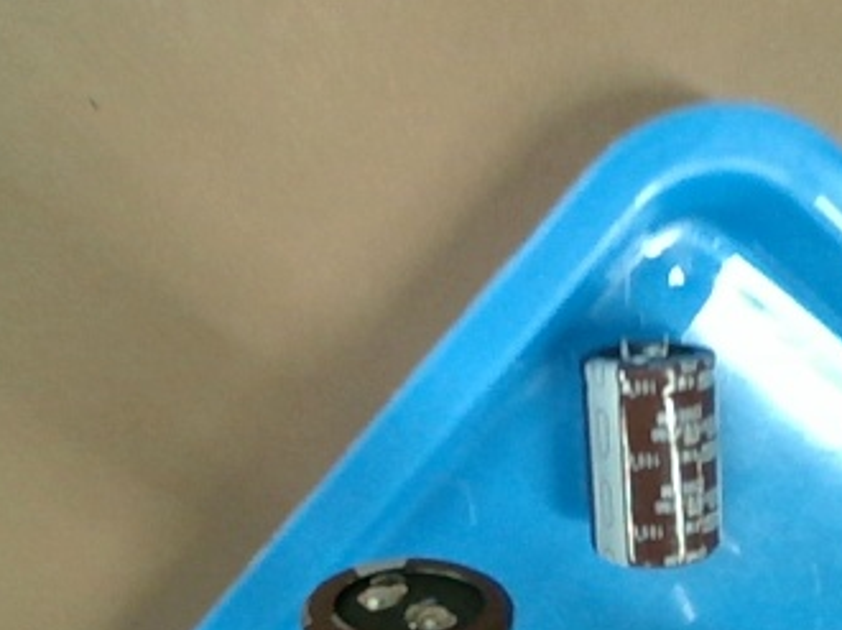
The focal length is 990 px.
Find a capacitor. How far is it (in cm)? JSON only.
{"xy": [651, 391], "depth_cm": 20.9}
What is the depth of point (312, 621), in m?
0.141
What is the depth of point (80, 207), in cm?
22.9
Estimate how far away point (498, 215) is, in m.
0.232
